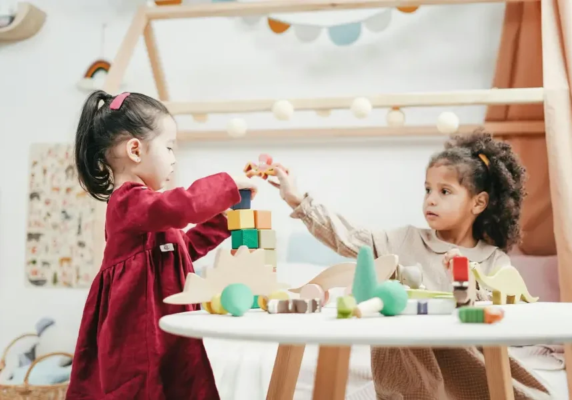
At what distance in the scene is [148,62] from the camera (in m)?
2.11

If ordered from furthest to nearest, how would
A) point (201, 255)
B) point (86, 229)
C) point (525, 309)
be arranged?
point (86, 229) > point (201, 255) > point (525, 309)

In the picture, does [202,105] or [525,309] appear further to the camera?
[202,105]

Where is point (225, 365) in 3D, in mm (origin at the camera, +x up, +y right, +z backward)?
(-360, -133, -1320)

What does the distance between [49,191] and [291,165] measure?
86 centimetres

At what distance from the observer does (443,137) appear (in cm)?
187

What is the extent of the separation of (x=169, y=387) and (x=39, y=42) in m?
1.70

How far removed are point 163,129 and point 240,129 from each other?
654 millimetres

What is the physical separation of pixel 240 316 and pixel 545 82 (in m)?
1.06

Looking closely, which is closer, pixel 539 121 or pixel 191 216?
pixel 191 216

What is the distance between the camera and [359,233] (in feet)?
4.90

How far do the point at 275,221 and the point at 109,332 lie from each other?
3.66 ft

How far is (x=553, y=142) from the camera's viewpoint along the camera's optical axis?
4.60ft

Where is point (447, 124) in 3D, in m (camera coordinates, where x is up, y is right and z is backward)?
(0.19, 0.41, -1.55)

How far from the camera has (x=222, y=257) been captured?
0.79 m

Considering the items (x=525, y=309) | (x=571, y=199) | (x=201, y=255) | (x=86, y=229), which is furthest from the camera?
(x=86, y=229)

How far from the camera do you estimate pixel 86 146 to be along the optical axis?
1.01m

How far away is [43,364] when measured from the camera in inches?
69.5

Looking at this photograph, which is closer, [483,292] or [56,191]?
[483,292]

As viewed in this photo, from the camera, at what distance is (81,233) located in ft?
6.81

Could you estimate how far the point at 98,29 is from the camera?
2.14 m

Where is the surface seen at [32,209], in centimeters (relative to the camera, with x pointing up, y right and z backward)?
(-3, -89, -212)

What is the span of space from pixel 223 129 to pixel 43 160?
663 millimetres
